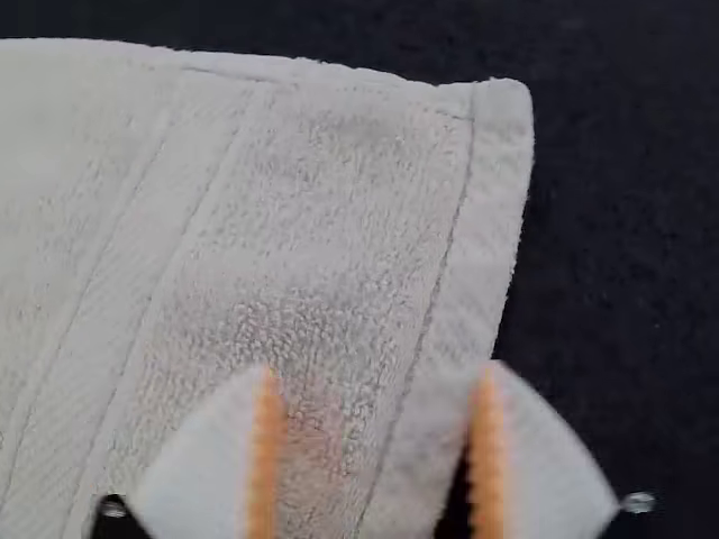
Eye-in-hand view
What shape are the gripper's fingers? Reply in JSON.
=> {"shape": "tapered wedge"}
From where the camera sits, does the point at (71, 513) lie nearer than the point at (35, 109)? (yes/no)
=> yes
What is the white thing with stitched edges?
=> It is a terry cloth towel.
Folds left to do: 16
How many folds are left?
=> 16 folds
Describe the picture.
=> A gripper with two white and orange fingers is over the corner of a white towel lying on a dark surface.
